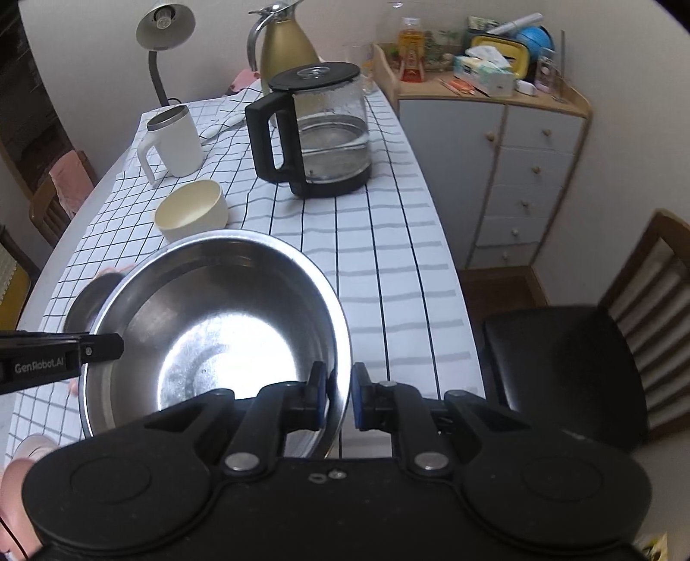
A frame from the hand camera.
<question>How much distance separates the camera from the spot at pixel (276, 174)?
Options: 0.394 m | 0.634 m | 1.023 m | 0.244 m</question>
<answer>0.394 m</answer>
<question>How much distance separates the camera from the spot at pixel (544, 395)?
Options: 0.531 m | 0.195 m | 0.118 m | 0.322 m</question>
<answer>0.531 m</answer>
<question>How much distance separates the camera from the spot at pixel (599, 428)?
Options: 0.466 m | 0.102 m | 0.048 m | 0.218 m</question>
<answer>0.466 m</answer>
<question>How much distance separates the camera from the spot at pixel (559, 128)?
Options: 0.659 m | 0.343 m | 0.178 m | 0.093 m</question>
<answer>0.659 m</answer>
